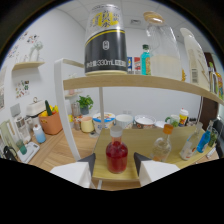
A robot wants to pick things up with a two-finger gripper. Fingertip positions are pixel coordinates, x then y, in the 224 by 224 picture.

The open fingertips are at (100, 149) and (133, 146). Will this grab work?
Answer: Yes

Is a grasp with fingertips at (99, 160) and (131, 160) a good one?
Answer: No

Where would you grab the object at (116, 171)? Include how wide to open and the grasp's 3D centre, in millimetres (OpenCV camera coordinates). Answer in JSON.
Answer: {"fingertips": [[100, 146], [131, 143]], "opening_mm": 50, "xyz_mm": [7, 50, 128]}

